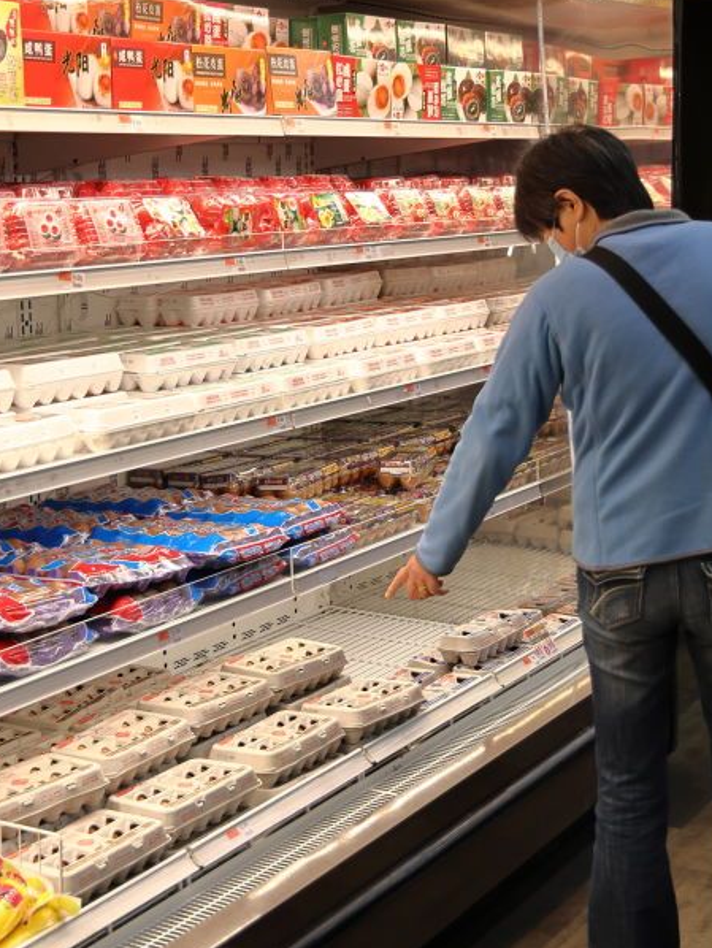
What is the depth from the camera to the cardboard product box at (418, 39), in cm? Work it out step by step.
Edge pixels: (397, 42), (446, 42)
Actual span across the view ≈ 13.0 cm
Apparent span = 446 - 397 = 49 px
Focal length ≈ 1560 px
Distance = focal length × actual span / apparent span = 1560 × 13.0 / 49 = 413.9 cm
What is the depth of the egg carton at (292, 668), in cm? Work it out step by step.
Edge pixels: (237, 674), (339, 646)
Actual span across the view ≈ 24.7 cm
Apparent span = √((339 - 237)² + (674 - 646)²) = 106 px
Distance = focal length × actual span / apparent span = 1560 × 24.7 / 106 = 363.5 cm
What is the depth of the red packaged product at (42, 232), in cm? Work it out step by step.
Edge pixels: (6, 232), (77, 232)
Actual span across the view ≈ 12.9 cm
Apparent span = 77 - 6 = 71 px
Distance = focal length × actual span / apparent span = 1560 × 12.9 / 71 = 283.4 cm
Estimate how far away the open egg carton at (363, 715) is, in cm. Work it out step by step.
Edge pixels: (301, 708), (424, 697)
Actual span across the view ≈ 27.6 cm
Apparent span = √((424 - 301)² + (708 - 697)²) = 123 px
Distance = focal length × actual span / apparent span = 1560 × 27.6 / 123 = 350.0 cm
